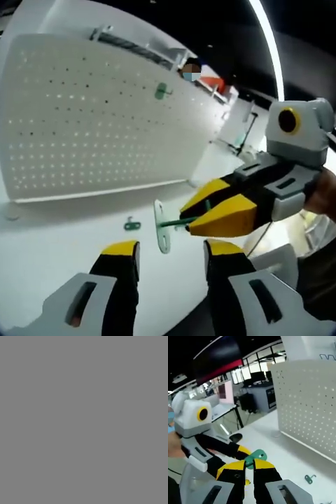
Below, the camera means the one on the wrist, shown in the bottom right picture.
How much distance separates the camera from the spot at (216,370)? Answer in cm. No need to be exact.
59 cm
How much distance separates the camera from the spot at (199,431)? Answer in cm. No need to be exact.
14 cm
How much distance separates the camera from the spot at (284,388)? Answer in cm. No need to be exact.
33 cm
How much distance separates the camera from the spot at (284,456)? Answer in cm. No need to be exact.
34 cm
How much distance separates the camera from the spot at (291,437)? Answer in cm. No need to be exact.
42 cm
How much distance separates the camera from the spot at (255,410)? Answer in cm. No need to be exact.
284 cm
